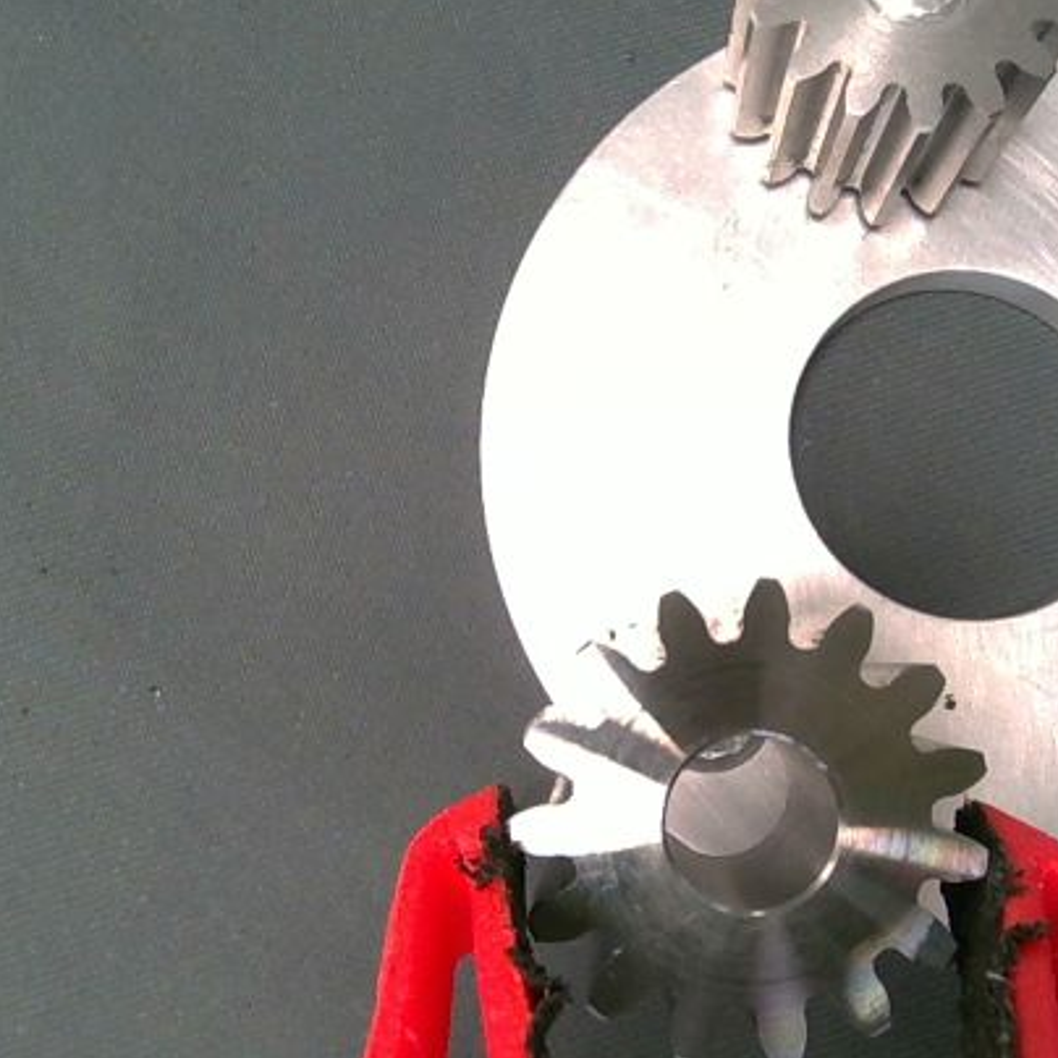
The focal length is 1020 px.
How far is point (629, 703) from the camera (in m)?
0.087
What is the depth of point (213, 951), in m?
0.140
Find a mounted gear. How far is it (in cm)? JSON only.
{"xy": [750, 792], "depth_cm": 8.8}
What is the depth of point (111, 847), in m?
0.141
